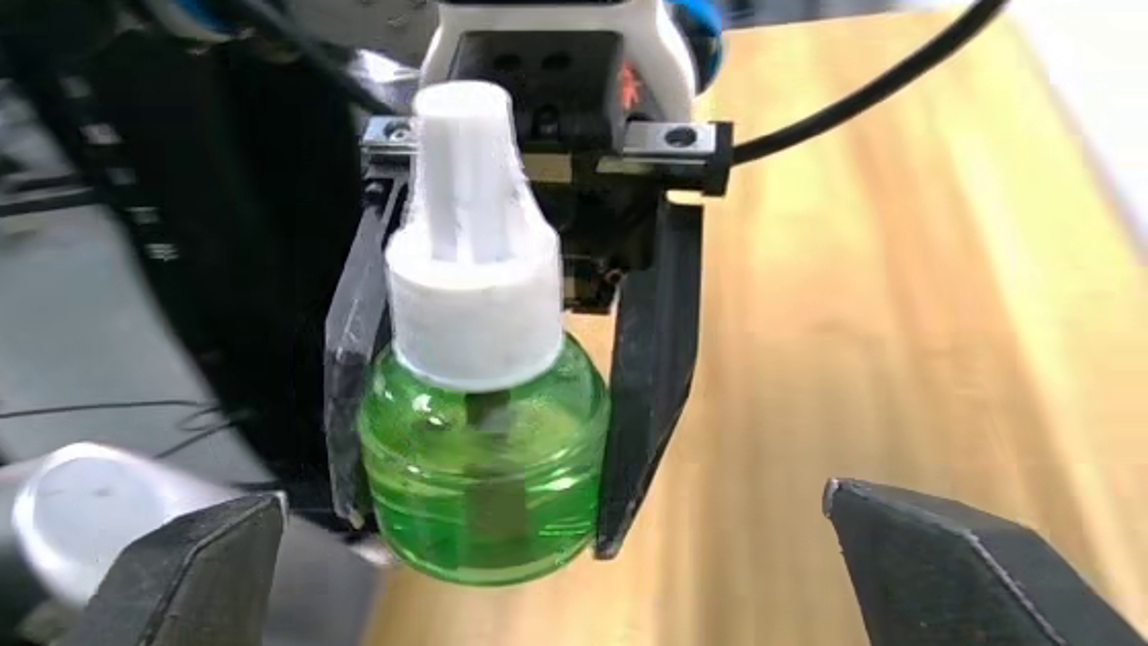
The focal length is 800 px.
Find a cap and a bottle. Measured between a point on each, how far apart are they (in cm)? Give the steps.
Cap: pixel (476, 247), depth ≈ 10.4 cm
Bottle: pixel (484, 411), depth ≈ 11.8 cm
Offset in the image plane ≈ 2.1 cm
Depth offset = 11.8 - 10.4 = 1.4 cm
Distance = sqrt(offset in the image plane^2 + depth offset^2) = sqrt(2.1^2 + 1.4^2) = 2.5 cm
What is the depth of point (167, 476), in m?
0.395
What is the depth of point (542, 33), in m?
0.157
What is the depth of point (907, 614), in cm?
8.4
